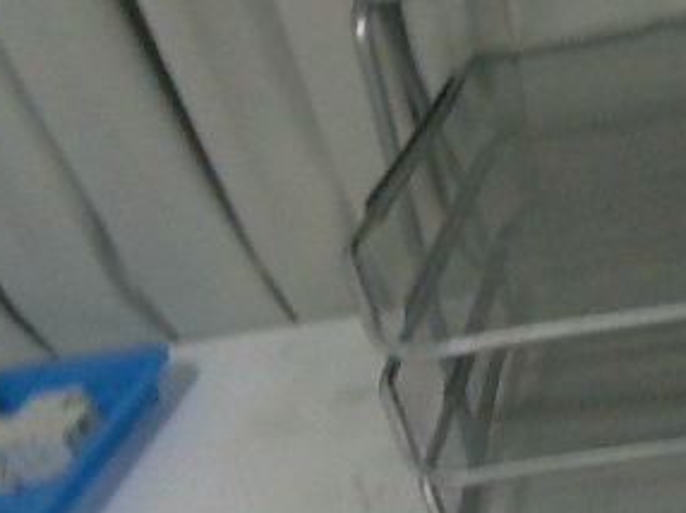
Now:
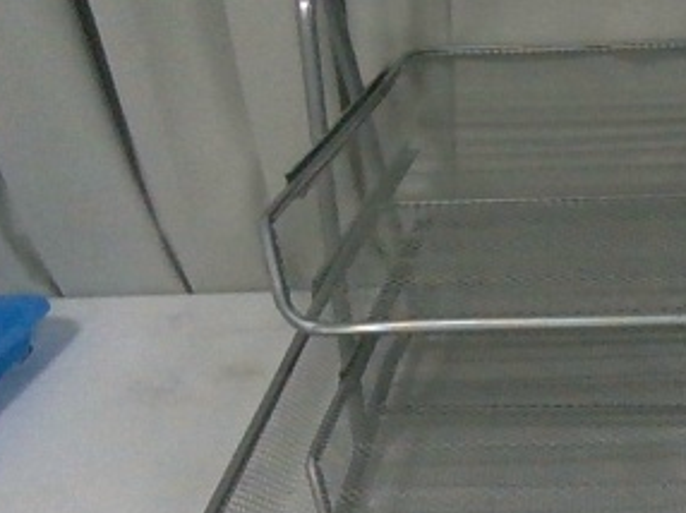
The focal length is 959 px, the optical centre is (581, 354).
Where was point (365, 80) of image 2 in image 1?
[432, 92]
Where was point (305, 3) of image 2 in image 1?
[362, 26]
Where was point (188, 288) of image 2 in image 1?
[294, 319]
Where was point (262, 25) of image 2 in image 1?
[327, 52]
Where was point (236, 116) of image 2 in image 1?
[315, 145]
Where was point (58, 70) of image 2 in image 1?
[144, 127]
